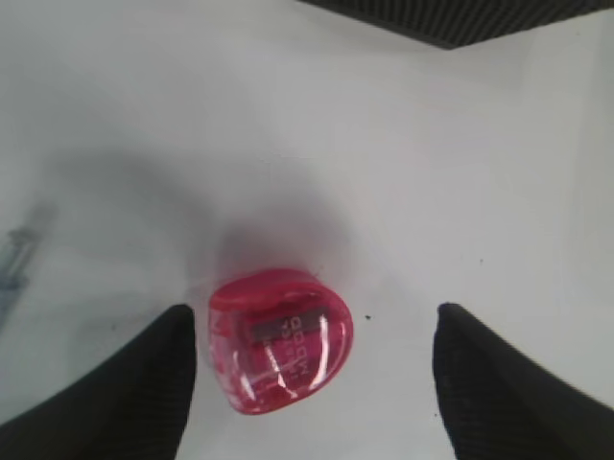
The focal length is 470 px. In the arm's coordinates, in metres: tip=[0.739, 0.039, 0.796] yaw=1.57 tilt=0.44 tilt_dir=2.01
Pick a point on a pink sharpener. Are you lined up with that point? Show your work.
Pink sharpener: pixel (280, 339)
Where the gripper would land: (297, 319)
Offset right in the image ≈ -0.005 m
Offset up in the image ≈ -0.006 m
Image right, in the arm's axes = (cos(yaw), sin(yaw)) = (cos(1.57), sin(1.57)) = (0.001, 1.000)
Image up, in the arm's axes = (-sin(yaw), cos(yaw)) = (-1.000, 0.001)
Move = offset right · image right + offset up · image up = -0.005 · (0.001, 1.000) + (-0.006) · (-1.000, 0.001) = (0.006, -0.005) m
Target = tip + move = (0.739, 0.039) + (0.006, -0.005) = (0.745, 0.034) m
Distance to move = √(0.006² + (-0.005)²) = 0.008 m
Lined up (within 0.02 m)? 0.008 < 0.02, so yes
